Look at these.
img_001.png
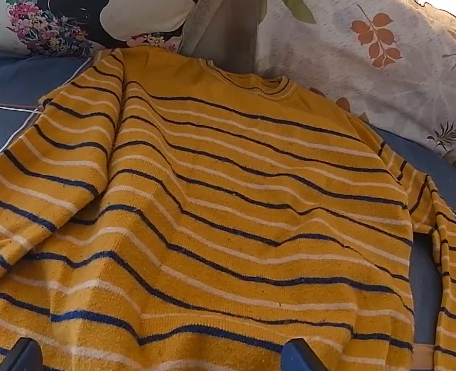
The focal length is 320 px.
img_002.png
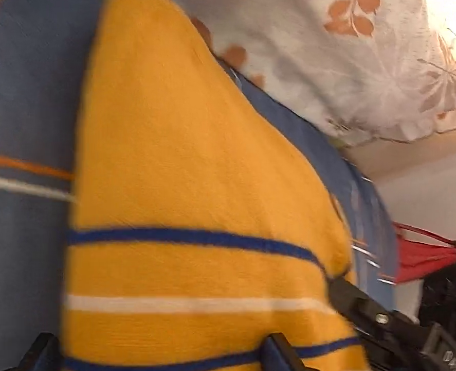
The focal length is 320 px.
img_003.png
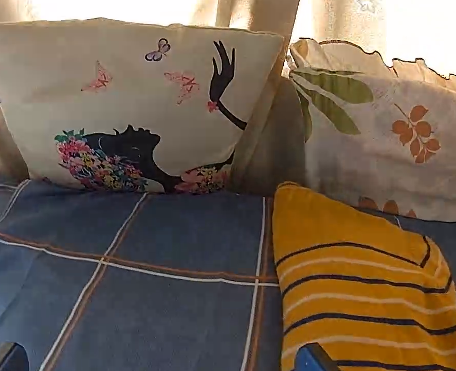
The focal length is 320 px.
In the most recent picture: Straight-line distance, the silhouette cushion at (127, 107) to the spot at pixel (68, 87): 7.8 cm.
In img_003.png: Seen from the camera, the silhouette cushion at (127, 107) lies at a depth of 35.2 cm.
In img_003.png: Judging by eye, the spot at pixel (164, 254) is 36.0 cm from the camera.
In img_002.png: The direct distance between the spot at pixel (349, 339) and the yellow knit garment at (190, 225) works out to 12.2 cm.
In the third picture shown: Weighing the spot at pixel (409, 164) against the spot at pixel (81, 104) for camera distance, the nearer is the spot at pixel (81, 104).
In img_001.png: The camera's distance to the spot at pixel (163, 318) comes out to 18.4 cm.
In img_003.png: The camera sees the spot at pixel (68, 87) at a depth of 33.5 cm.
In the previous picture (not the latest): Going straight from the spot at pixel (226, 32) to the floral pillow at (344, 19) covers 10.1 cm.
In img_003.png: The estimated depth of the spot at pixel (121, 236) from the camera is 38.3 cm.
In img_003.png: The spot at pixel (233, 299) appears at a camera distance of 30.7 cm.
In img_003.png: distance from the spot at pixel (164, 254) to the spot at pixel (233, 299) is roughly 10.3 cm
